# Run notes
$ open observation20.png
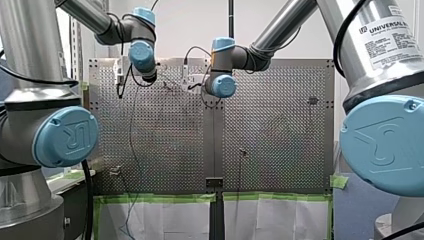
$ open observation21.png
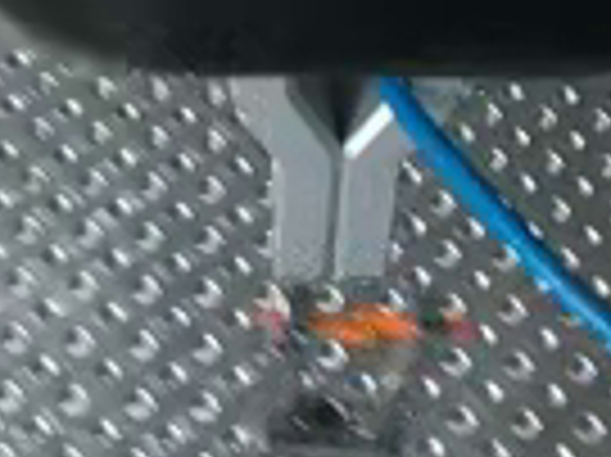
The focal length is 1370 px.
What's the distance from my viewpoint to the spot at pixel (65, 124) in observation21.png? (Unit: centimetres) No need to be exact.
47

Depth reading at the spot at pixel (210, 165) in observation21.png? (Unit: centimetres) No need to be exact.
47

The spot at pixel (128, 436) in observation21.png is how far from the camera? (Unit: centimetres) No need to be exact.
42

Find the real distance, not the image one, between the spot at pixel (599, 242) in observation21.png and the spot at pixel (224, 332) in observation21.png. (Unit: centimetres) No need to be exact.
13

